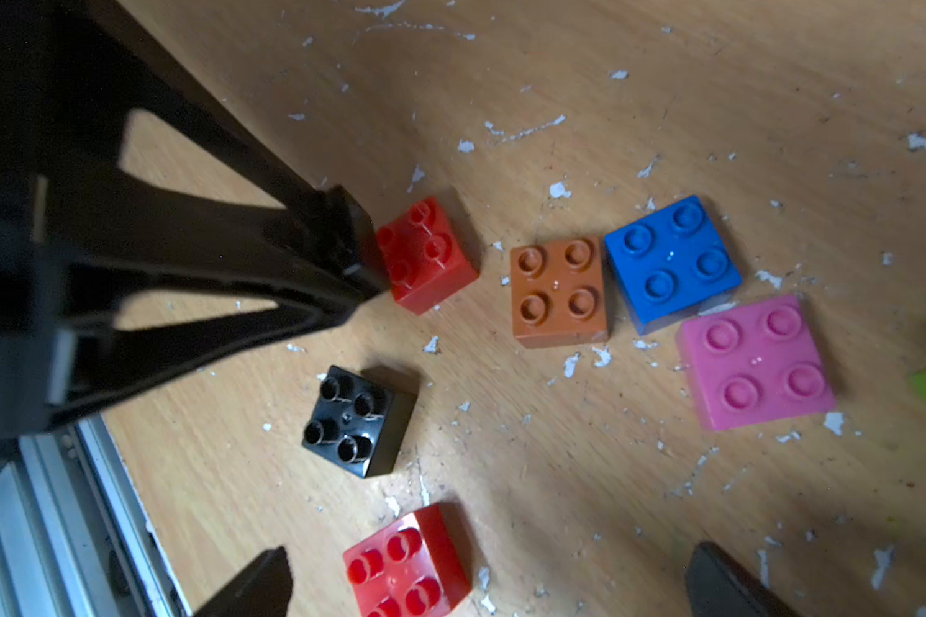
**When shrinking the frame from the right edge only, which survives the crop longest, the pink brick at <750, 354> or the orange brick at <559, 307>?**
the orange brick

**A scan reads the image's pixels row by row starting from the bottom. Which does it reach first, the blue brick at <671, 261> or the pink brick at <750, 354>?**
the pink brick

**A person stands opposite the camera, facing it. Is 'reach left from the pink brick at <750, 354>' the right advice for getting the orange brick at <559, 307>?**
no

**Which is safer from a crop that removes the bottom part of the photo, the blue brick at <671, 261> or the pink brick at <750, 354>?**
the blue brick

